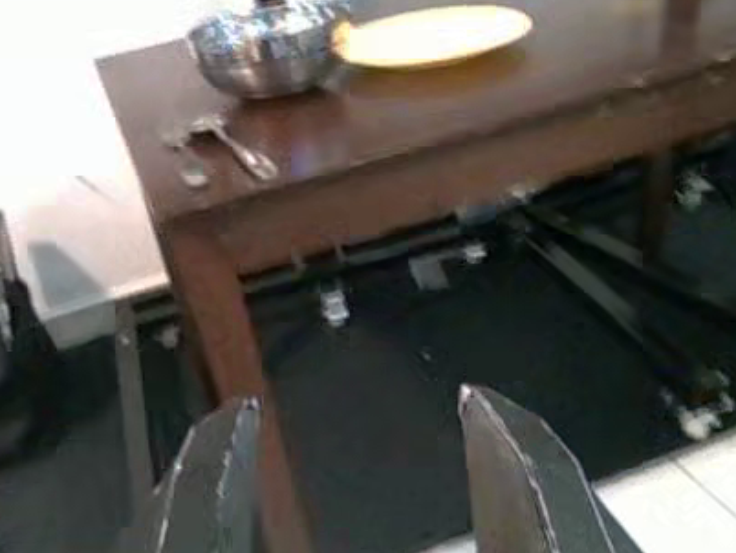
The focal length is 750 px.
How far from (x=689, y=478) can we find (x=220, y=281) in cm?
82.5

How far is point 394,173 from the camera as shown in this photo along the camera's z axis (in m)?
0.581

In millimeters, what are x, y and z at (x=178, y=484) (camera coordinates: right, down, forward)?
(-22, 24, 82)

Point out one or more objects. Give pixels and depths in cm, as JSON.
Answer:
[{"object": "round pale yellow plate", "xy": [434, 35], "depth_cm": 84.8}, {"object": "shiny steel bowl", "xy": [264, 46], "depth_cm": 68.2}, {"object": "metal fork", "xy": [185, 151], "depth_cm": 63.5}]

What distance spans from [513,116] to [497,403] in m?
0.527

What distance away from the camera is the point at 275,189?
1.805 ft

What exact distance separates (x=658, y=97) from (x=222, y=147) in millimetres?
360

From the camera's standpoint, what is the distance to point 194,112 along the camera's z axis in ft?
2.384

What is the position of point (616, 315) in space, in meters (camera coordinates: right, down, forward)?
(0.391, 0.064, 1.228)

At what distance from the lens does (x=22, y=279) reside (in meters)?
1.417

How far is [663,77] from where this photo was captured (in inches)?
25.00

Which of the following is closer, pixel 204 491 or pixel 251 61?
pixel 204 491

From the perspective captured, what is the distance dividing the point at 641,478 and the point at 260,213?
0.795 meters

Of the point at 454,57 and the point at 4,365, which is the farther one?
the point at 4,365

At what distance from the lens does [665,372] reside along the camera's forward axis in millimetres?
1126

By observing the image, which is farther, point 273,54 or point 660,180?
point 660,180

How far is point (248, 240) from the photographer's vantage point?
1.840 feet

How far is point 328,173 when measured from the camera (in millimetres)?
561
